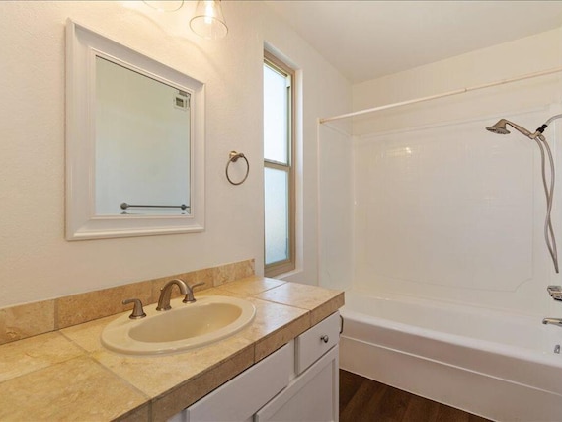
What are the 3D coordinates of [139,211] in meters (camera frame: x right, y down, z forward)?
(-0.57, 0.00, 1.12)

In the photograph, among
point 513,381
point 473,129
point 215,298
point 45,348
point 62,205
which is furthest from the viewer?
point 473,129

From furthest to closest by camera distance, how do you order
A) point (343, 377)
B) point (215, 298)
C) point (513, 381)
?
point (343, 377)
point (513, 381)
point (215, 298)

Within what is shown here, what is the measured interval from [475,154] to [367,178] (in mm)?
929

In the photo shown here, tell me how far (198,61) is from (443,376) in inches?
88.4

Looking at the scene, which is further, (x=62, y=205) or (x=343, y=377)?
(x=343, y=377)

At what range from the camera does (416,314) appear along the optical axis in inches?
101

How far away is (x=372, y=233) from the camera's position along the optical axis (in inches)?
116

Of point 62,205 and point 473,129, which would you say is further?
point 473,129

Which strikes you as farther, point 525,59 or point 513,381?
point 525,59

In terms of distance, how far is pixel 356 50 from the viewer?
7.90ft

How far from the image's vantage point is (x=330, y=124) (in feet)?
8.51

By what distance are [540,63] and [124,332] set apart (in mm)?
3221

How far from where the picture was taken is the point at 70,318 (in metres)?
0.91

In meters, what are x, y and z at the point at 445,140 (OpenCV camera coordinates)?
(1.48, -0.63, 2.58)

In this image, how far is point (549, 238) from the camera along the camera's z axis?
2186 mm

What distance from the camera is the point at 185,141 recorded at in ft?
4.25

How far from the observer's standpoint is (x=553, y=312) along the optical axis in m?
2.16

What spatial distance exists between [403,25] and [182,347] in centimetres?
246

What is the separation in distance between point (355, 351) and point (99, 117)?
81.6 inches

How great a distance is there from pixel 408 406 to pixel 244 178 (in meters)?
1.69

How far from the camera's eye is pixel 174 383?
614 millimetres

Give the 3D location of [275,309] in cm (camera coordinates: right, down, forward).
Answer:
(-2, 38, 108)
